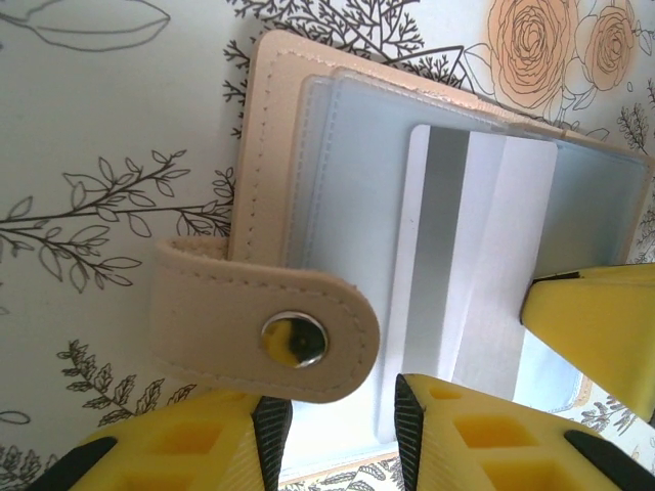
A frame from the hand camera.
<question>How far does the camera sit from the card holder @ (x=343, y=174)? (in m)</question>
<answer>0.088 meters</answer>
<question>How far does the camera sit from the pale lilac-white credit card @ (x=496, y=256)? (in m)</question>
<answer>0.120 meters</answer>
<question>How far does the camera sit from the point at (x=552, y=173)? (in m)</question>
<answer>0.129 meters</answer>
